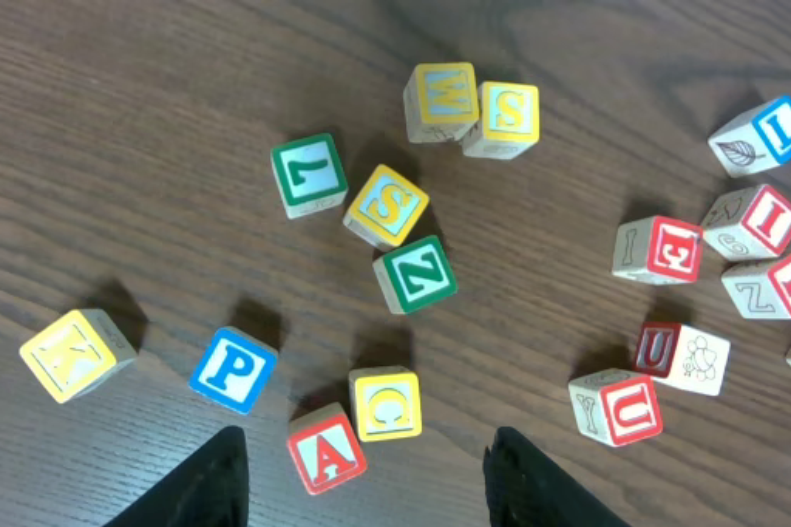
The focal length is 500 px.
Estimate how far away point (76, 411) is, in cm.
24.2
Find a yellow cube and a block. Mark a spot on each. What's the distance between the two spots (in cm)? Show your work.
Yellow cube: at (385, 396), depth ≈ 23.4 cm
Block: at (79, 350), depth ≈ 21.6 cm
Gap in the image plane ≈ 13.5 cm
Depth gap = 23.4 − 21.6 = 1.8 cm
Total distance = √(gap in the image plane² + depth gap²) = √(13.5² + 1.8²) = 13.6 cm
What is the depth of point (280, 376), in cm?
25.7
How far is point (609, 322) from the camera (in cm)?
28.4
